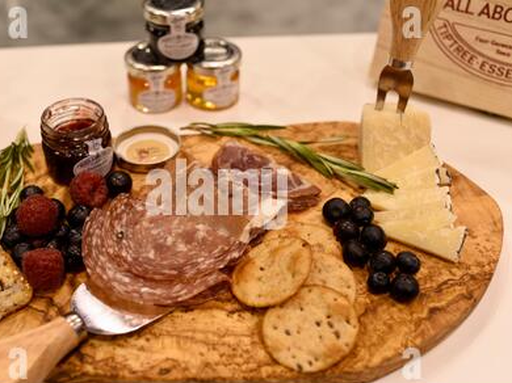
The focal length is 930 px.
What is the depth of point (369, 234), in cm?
59.2
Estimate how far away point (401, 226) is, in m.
0.601
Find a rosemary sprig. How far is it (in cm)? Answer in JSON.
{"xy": [296, 151], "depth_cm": 66.8}
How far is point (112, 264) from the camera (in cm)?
57.2
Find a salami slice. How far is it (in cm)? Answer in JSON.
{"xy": [128, 282], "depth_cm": 56.2}
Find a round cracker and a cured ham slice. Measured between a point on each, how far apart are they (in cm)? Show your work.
Round cracker: pixel (310, 329), depth ≈ 54.0 cm
Cured ham slice: pixel (256, 160), depth ≈ 64.8 cm
Offset across the image ≈ 10.7 cm
Depth offset = 64.8 - 54.0 = 10.8 cm
Distance = sqrt(offset across the image^2 + depth offset^2) = sqrt(10.7^2 + 10.8^2) = 15.2 cm
